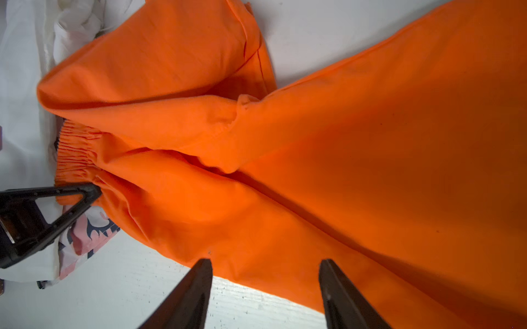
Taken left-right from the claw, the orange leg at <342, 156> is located 73mm right.
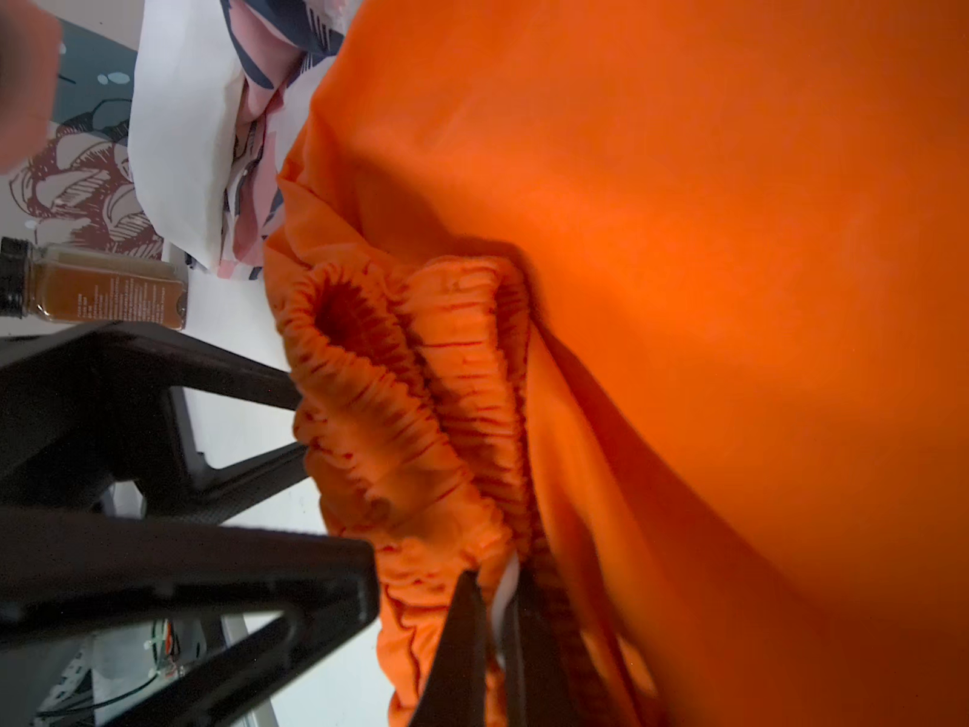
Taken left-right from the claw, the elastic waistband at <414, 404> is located 18mm left.
